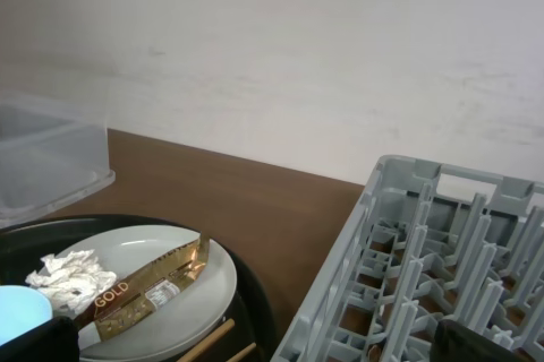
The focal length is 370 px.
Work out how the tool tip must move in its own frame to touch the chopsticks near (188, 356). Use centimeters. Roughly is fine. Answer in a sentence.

Go 5 cm to the left, 16 cm down and 14 cm forward.

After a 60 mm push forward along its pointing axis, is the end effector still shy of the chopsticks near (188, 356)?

yes

